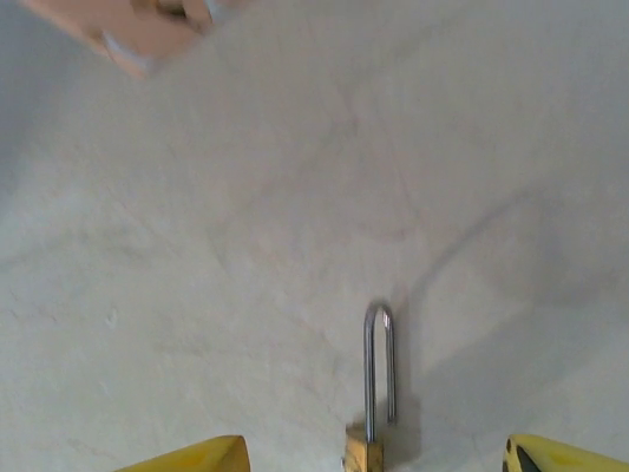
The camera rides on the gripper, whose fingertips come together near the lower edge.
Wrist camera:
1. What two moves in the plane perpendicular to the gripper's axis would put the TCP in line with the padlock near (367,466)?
Left by 0.1 inches, down by 2.6 inches.
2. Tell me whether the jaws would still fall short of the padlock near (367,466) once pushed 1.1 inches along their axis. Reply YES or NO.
YES.
